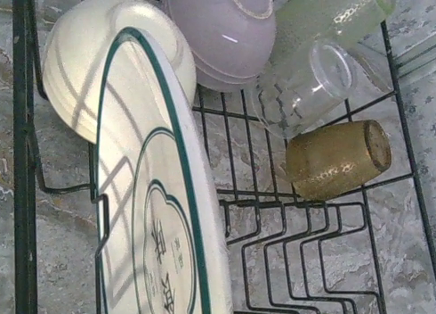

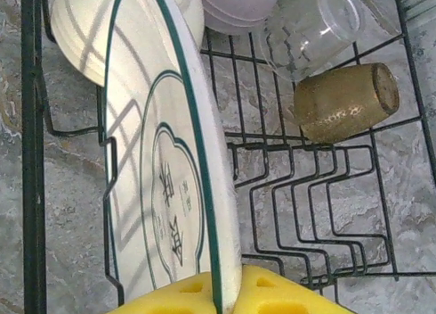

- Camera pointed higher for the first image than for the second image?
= yes
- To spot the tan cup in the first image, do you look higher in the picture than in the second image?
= no
